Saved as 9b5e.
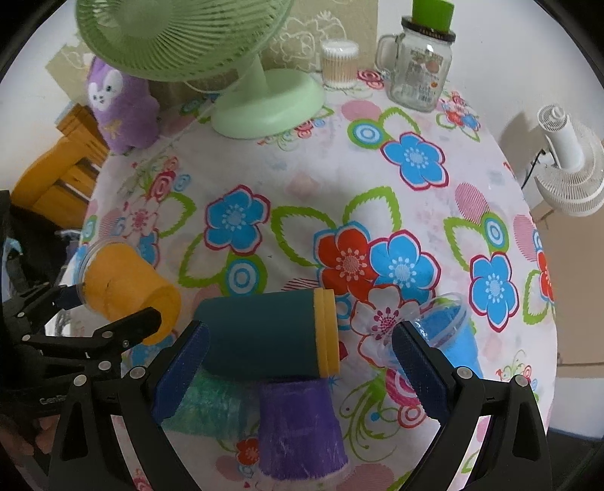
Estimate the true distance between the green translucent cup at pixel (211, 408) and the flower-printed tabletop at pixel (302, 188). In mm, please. 218
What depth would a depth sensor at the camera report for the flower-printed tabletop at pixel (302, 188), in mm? 237
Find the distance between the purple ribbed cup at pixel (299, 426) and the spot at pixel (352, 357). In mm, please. 80
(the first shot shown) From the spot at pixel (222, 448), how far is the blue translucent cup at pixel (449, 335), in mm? 227
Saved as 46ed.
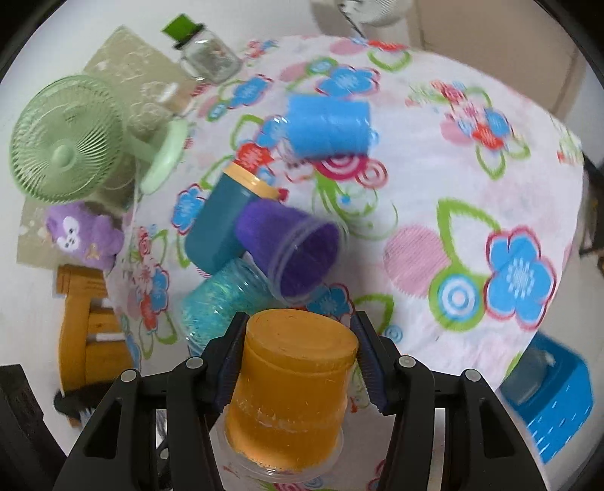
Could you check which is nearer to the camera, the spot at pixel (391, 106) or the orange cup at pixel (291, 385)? orange cup at pixel (291, 385)
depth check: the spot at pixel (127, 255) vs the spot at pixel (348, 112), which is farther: spot at pixel (127, 255)
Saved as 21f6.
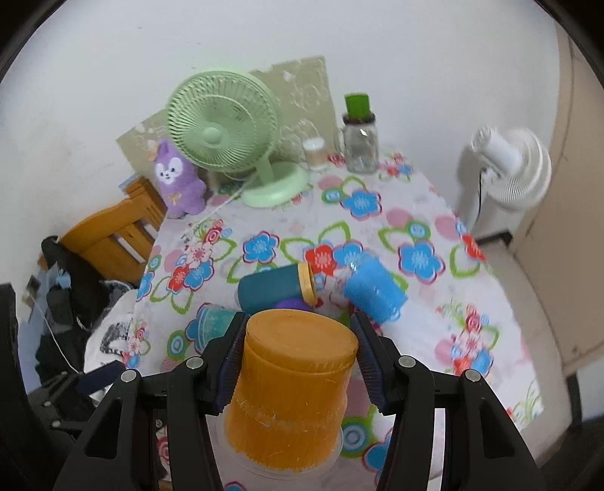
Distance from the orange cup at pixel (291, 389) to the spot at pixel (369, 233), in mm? 358
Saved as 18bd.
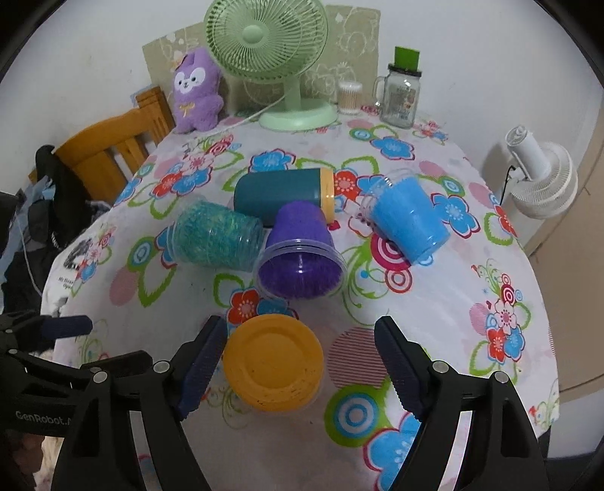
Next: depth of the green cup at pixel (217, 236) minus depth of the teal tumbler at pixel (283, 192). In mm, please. -30
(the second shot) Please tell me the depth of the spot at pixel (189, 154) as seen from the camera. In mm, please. 344
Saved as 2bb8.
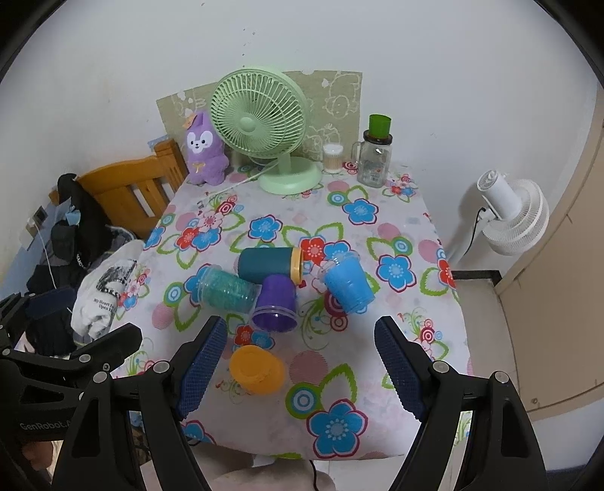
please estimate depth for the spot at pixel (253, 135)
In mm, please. 408
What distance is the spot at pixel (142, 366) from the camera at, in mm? 322
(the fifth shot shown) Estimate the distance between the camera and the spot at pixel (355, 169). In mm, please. 628
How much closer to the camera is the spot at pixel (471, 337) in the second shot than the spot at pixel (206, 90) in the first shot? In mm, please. 176
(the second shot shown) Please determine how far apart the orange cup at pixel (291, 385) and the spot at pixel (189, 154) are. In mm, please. 398
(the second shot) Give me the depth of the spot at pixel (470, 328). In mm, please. 148
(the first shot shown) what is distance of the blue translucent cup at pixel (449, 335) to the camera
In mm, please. 117
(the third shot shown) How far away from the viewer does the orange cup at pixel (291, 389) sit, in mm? 80
